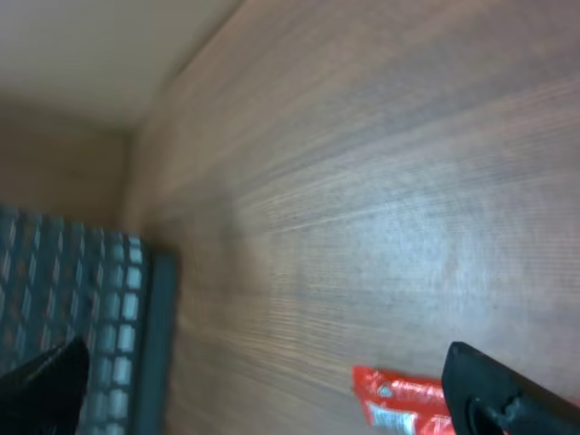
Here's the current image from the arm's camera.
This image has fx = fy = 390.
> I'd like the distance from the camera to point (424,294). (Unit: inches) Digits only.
8.1
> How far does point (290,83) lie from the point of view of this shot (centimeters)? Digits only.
34.2
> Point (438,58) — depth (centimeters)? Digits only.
22.3
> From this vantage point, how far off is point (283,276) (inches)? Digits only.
12.0
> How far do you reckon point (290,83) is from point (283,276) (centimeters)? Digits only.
16.7
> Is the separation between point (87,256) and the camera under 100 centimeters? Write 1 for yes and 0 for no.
1
